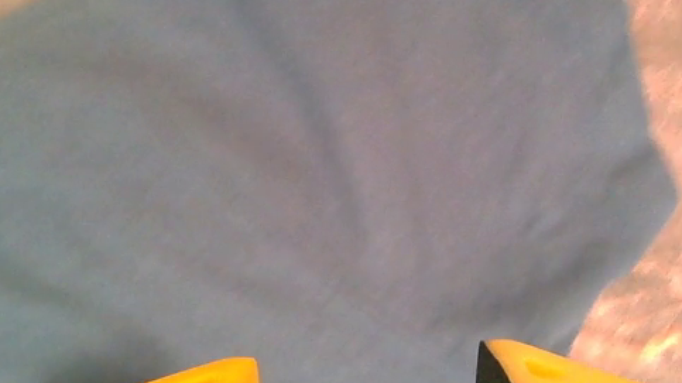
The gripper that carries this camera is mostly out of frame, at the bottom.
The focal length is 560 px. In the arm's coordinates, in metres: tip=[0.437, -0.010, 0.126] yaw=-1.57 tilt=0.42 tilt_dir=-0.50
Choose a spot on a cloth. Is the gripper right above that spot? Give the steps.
Cloth: pixel (341, 156)
Spot straight below the gripper: (305, 234)
Offset right in the image ≈ 0.014 m
Offset up in the image ≈ 0.028 m
Image right, in the arm's axes = (cos(yaw), sin(yaw)) = (cos(-1.57), sin(-1.57)) = (0.001, -1.000)
Image up, in the arm's axes = (-sin(yaw), cos(yaw)) = (1.000, 0.001)
Move = offset right * image right + offset up * image up = 0.014 * (0.001, -1.000) + 0.028 * (1.000, 0.001) = (0.028, -0.014) m
Target = tip + move = (0.437, -0.010) + (0.028, -0.014) = (0.465, -0.024) m
Distance to move = sqrt(0.028^2 + (-0.014)^2) = 0.031 m
Lined up (within 0.02 m)? 0.031 >= 0.02, so no
